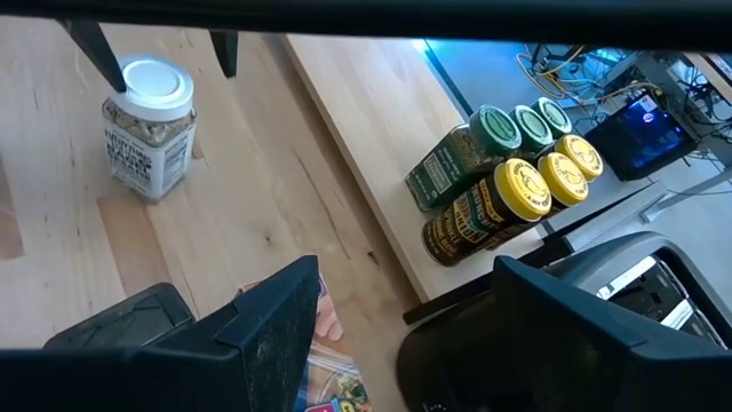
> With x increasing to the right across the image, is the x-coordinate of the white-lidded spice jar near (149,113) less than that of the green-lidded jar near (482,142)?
yes
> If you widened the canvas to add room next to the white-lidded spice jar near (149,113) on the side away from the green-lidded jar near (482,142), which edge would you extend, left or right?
left
